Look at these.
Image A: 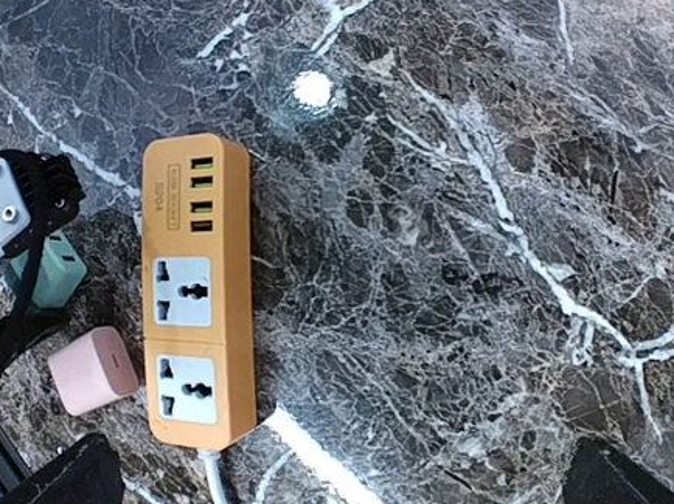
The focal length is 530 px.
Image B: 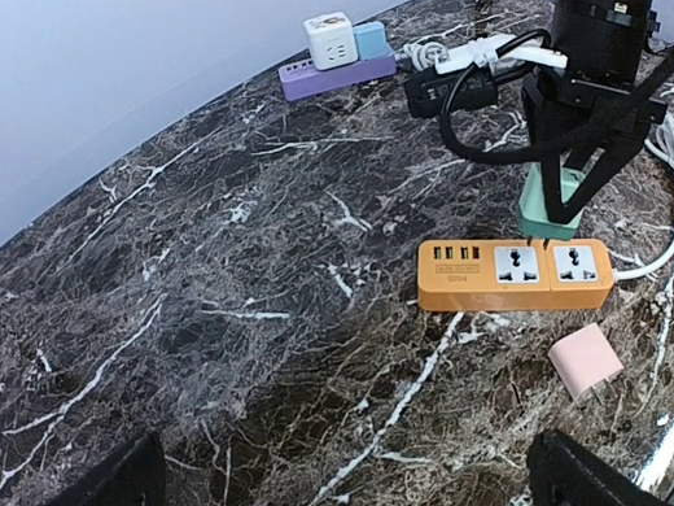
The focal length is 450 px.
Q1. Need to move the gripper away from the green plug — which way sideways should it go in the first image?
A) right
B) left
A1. A)

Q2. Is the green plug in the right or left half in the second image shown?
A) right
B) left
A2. A)

